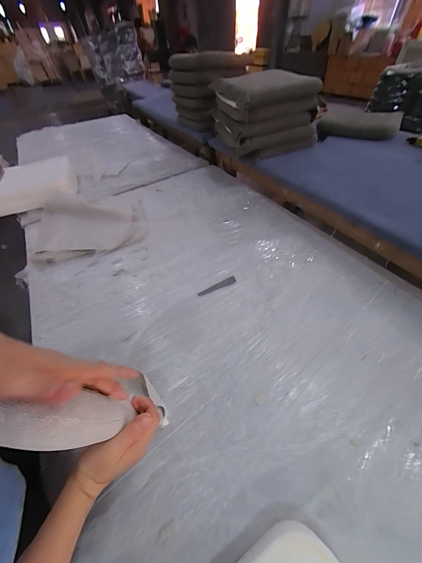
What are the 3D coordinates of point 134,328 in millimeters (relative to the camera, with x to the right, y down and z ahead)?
(-252, 154, 705)

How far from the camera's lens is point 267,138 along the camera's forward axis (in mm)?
1086

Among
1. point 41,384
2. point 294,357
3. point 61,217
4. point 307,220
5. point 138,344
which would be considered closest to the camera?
point 41,384

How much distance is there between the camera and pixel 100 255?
93.5cm

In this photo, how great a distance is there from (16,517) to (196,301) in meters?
0.58

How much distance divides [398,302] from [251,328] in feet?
1.62

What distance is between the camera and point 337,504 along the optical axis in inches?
16.51

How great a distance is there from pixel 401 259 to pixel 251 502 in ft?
2.88

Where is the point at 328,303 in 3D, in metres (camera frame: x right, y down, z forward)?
(0.388, 0.073, 0.707)

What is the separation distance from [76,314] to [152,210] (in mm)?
675

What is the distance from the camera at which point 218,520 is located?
426 millimetres

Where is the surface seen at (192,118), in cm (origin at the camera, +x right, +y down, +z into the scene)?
(-12.9, -112.7, 147.6)

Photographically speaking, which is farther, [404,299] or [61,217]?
[61,217]

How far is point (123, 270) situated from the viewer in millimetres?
886

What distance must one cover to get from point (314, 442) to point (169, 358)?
1.340ft

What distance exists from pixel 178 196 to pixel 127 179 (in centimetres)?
43.7

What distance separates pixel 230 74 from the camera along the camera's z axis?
125.2 centimetres

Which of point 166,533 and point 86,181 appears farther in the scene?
point 86,181

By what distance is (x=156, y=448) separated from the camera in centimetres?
49.9

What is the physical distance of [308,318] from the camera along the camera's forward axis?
0.68 m

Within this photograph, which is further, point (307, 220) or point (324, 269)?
point (307, 220)

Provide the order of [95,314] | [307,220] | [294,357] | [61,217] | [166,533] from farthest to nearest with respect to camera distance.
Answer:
[61,217] > [307,220] > [95,314] > [294,357] > [166,533]

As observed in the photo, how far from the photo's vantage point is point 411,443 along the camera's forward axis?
0.47 meters
